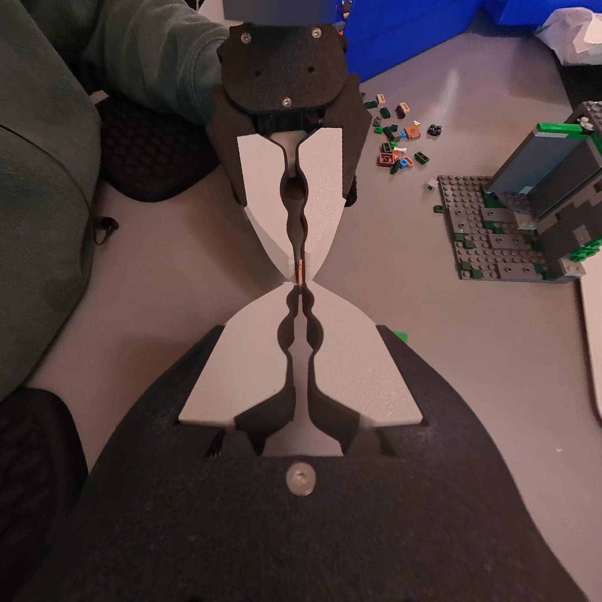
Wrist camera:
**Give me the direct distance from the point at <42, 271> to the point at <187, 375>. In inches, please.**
7.8in

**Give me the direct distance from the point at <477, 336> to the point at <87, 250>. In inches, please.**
14.1in

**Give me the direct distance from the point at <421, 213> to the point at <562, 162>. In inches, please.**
4.6in

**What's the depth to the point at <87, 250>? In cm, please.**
23.7cm

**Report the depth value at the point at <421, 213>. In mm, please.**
263mm

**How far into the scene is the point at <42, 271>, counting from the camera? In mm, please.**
188mm

